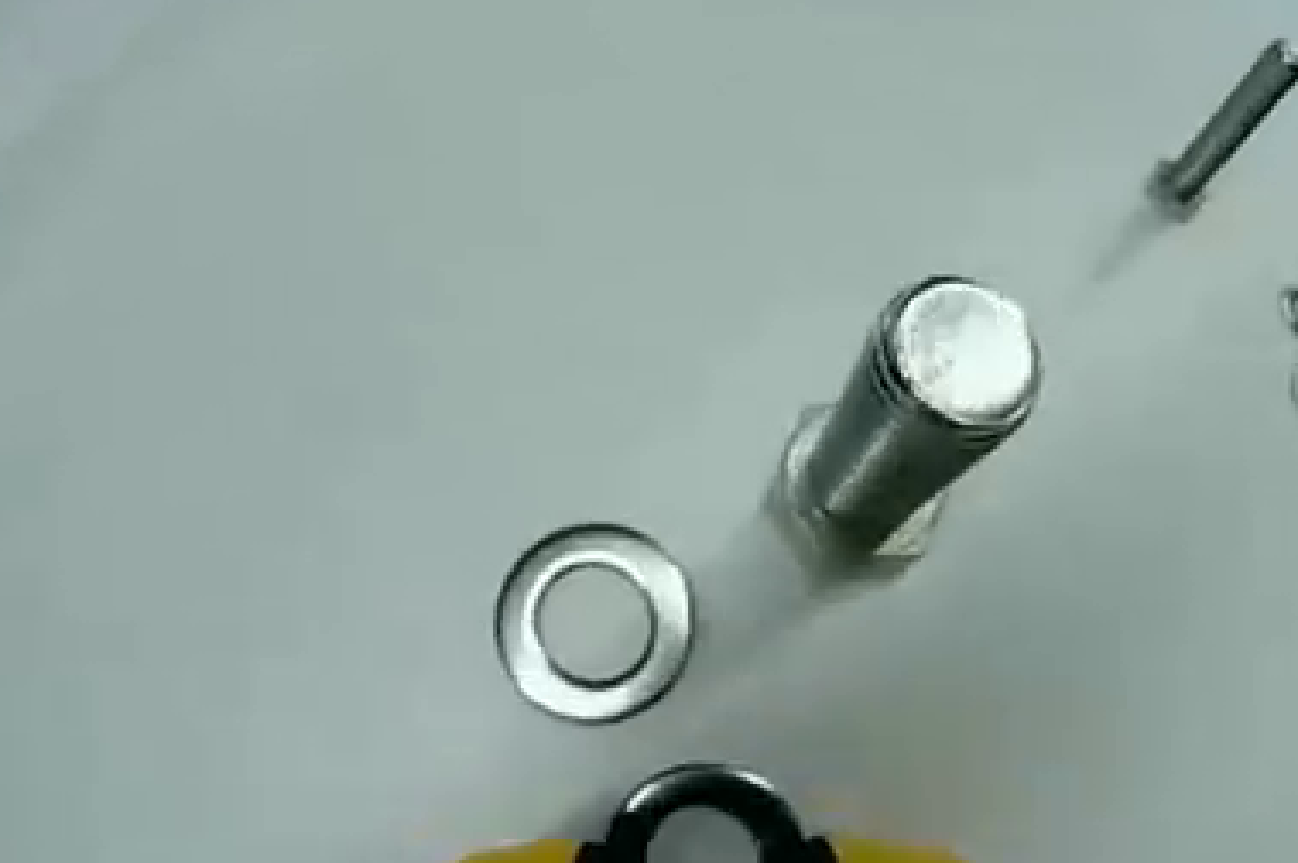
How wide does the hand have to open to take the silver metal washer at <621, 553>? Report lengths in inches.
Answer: About 1.4 in across.
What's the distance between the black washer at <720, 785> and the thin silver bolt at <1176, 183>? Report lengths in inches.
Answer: It's about 7.2 in.
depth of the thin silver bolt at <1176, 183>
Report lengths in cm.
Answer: Estimated at 14.3 cm.
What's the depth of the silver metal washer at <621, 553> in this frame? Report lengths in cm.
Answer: It's roughly 13.5 cm from the lens.
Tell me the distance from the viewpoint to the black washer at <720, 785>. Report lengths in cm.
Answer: The depth is 12.6 cm.
